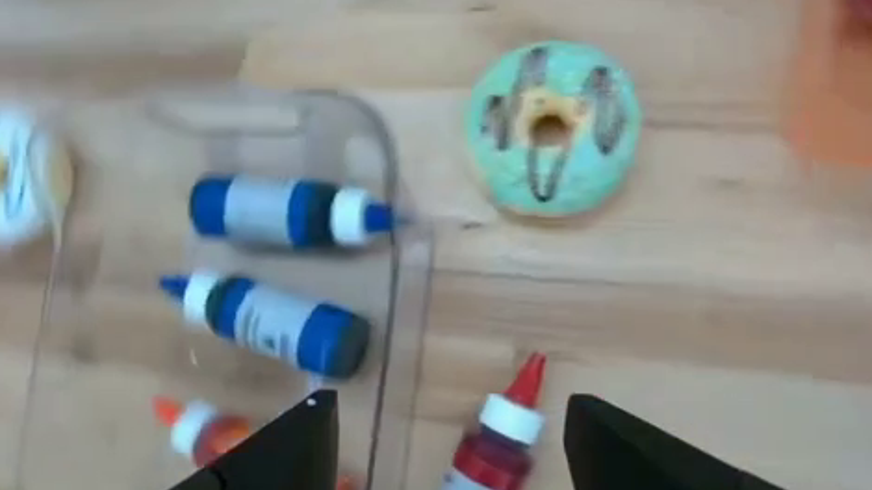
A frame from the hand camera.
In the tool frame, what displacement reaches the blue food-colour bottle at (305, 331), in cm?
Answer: left by 6 centimeters, down by 5 centimeters, forward by 18 centimeters
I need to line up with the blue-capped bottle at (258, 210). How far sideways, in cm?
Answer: left by 8 centimeters
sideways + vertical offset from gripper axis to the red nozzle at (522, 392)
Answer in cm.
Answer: right by 5 centimeters, down by 8 centimeters
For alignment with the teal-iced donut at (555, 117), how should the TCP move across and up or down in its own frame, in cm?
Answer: right by 6 centimeters, up by 4 centimeters
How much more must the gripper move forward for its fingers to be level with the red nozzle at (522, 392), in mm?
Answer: approximately 156 millimeters
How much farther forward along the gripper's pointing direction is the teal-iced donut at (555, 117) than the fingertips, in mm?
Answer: approximately 200 millimeters
